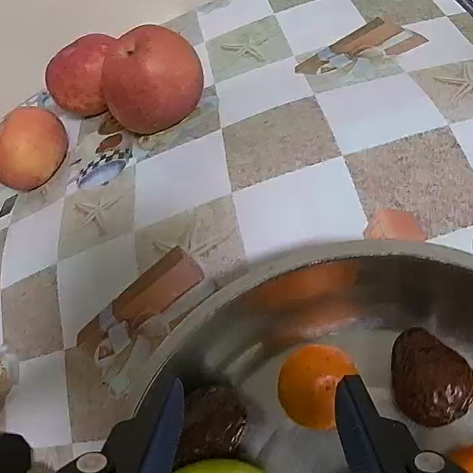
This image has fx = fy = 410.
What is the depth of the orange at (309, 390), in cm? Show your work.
Real span ≈ 3.6 cm
Edge pixels: (297, 422), (329, 345)
Span in the image = √((329 - 297)² + (422 - 345)²) = 83 px
Depth = focal length × real span / span in the image = 410 × 3.6 / 83 = 17.8 cm
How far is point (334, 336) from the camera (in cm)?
19.1
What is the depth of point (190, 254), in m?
0.23
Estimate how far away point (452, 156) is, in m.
0.20
